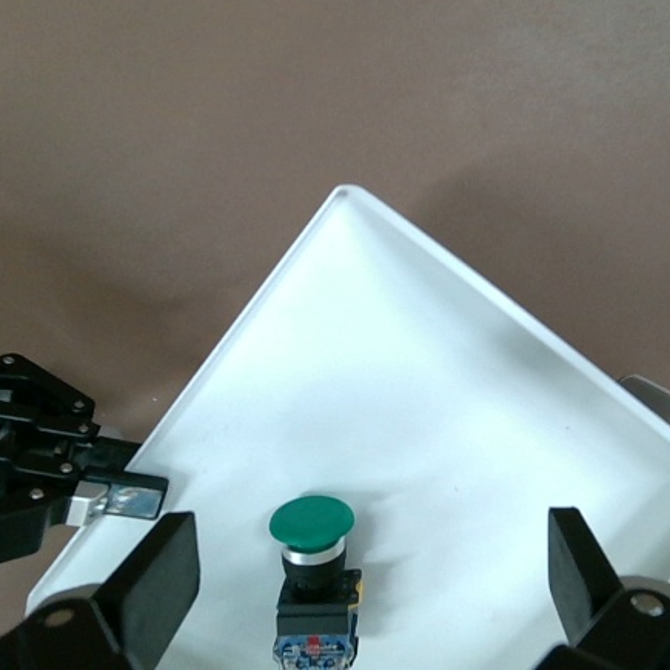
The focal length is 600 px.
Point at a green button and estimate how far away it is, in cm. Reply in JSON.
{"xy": [307, 524], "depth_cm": 26.1}
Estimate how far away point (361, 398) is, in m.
0.28
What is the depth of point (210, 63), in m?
0.35
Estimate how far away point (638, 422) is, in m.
0.28
